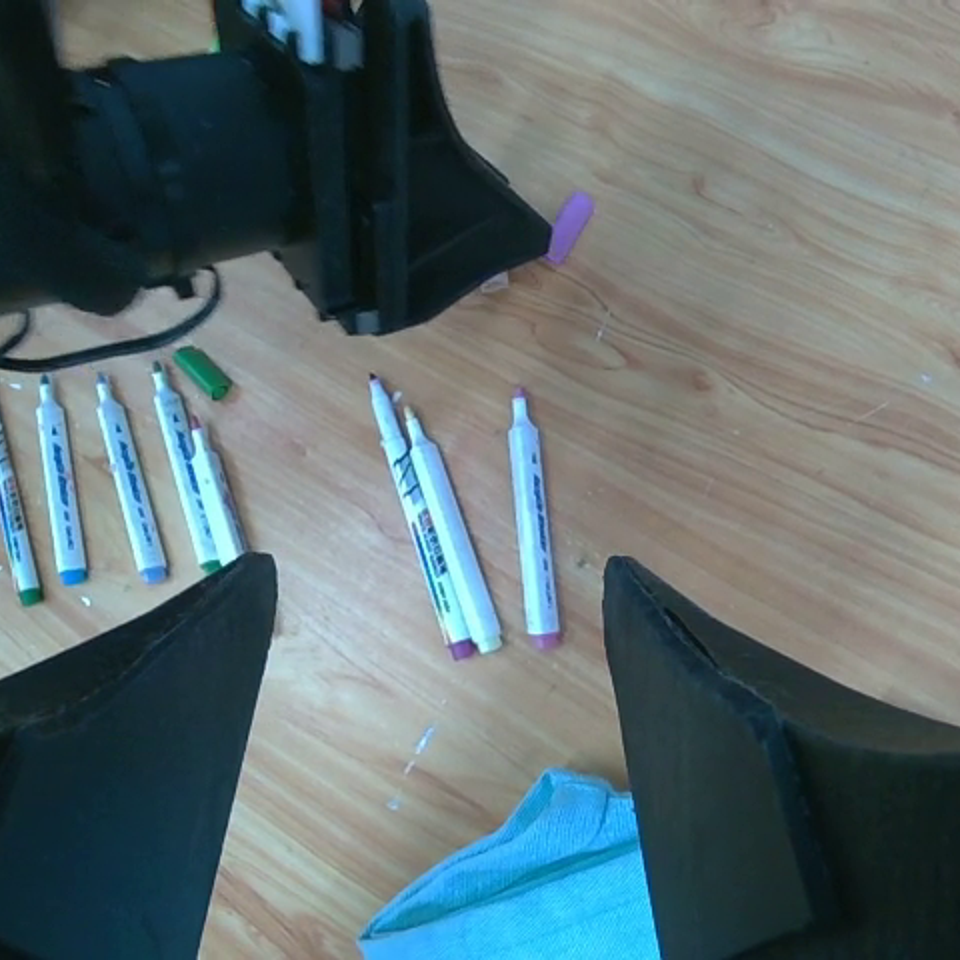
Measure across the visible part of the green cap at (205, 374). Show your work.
Actual size ≈ 3.4 cm
Edge pixels: (179, 348), (227, 396)
Size in pixels = √((227 - 179)² + (396 - 348)²) = 68 px
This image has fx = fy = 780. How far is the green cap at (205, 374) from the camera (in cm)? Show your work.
Depth = focal length × actual size / size in pixels = 780 × 3.4 / 68 = 39.0 cm
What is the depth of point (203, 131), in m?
0.203
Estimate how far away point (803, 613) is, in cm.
30.2
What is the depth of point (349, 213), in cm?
22.4
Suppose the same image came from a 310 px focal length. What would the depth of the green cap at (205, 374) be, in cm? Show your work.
Depth = focal length × actual size / size in pixels = 310 × 3.4 / 68 = 15.5 cm
